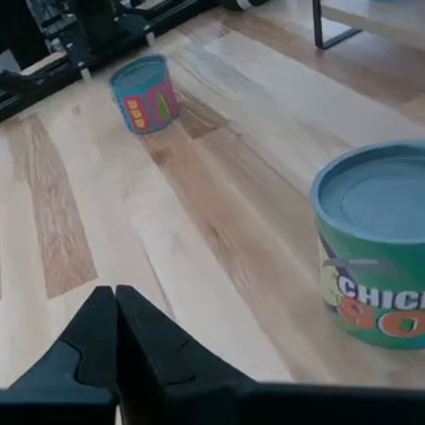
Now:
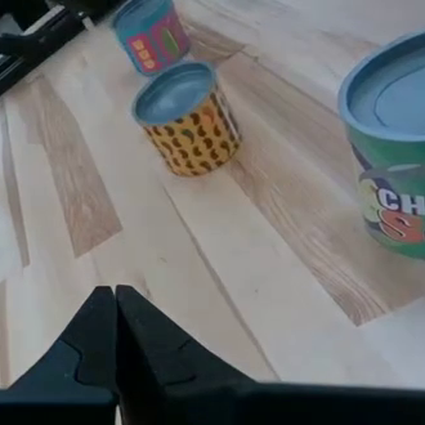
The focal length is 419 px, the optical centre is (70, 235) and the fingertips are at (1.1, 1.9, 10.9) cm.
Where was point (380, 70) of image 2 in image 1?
[350, 170]
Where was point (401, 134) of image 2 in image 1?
[363, 231]
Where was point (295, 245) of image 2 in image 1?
[259, 316]
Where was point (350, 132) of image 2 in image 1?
[319, 220]
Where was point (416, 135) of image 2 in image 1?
[377, 235]
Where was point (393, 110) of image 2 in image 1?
[358, 208]
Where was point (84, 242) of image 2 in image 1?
[58, 285]
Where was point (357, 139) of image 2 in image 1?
[324, 228]
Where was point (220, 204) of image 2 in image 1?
[194, 268]
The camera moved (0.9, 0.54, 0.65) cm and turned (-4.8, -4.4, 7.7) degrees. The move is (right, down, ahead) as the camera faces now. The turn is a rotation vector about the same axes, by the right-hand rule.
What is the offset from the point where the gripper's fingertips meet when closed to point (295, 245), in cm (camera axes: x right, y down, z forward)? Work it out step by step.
In image 1: (259, 316)
Lens distortion: small
With the camera's turn undone = (259, 316) rotated by (4.8, 4.4, -7.7) degrees = (304, 254)
Shift in x = 304 - 295 = 9 px, too small to triangulate
Estimated depth: about 24.2 cm
Right of the camera = (x - centre x) * depth / focal length = (295 - 70) * 24.2 / 419 = 13.0 cm
Down from the camera = (y - centre y) * depth / focal length = (245 - 235) * 24.2 / 419 = 0.6 cm
From the fingertips = (right, down, depth) - fingertips = (13.0, 0.6, 24.2) - (1.1, 1.9, 10.9) = (11.9, -1.3, 13.3) cm
Would the fingertips close on that exact spot? no
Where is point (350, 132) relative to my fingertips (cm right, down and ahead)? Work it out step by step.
In image 1: (319, 220)
Lens distortion: small, but the shift is too small to rely on once the turn is undone
Estimated depth: about 17.4 cm
Right of the camera: about 11.8 cm
Down from the camera: about -4.3 cm
From the fingertips = (right, down, depth) - fingertips = (11.8, -4.3, 17.4) - (1.1, 1.9, 10.9) = (10.7, -6.2, 6.5) cm
Would the fingertips close on that exact spot? no
